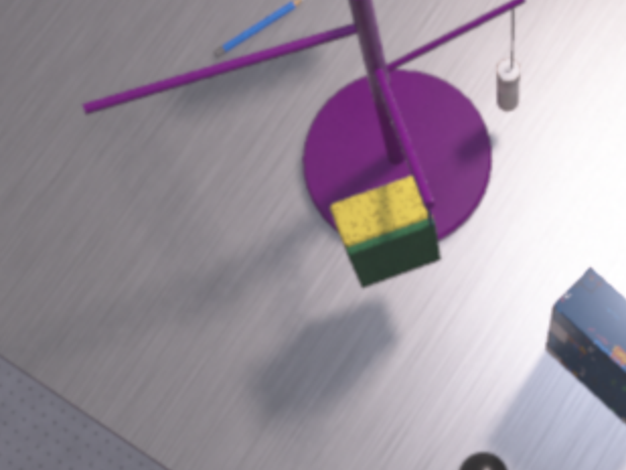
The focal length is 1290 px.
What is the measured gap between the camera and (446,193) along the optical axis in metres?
1.05

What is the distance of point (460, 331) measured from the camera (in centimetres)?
103.0

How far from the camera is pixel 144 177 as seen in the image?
43.48 inches

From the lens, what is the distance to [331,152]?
1.07 metres

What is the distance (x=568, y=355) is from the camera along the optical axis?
0.96 m

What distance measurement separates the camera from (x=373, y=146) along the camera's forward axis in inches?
42.07
